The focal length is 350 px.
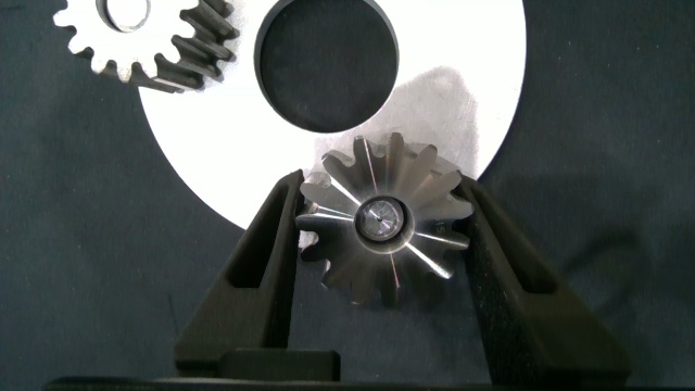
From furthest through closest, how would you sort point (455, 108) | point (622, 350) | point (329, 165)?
point (455, 108)
point (329, 165)
point (622, 350)

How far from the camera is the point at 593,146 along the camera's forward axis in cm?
13.4

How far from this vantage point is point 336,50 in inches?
5.07

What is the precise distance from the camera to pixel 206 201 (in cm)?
13.5

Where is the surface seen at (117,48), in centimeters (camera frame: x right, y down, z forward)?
(-6.6, -4.2, 10.0)

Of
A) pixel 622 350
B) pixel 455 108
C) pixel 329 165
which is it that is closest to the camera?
pixel 622 350

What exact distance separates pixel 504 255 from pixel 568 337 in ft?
0.073

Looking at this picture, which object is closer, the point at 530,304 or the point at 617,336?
the point at 530,304

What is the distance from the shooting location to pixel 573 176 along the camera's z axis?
136mm

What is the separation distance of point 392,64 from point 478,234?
0.070 m

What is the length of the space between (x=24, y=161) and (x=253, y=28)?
4.25 inches

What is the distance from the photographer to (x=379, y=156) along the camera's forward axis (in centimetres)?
9.8

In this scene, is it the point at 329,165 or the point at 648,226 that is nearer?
the point at 329,165

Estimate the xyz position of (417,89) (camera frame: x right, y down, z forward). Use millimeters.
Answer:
(25, -38, 126)

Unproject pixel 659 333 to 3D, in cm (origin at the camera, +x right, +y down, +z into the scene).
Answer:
(13.1, 5.8, 14.7)

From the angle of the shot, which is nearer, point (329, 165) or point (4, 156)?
point (329, 165)

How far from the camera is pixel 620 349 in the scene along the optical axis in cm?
6.7

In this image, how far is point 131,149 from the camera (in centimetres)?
13.7

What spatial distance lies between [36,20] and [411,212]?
155 mm

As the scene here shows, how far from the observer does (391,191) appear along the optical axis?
0.096m

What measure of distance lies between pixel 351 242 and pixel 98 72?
8.9 centimetres

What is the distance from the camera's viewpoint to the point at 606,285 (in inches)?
5.65

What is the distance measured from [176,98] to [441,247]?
0.105 meters
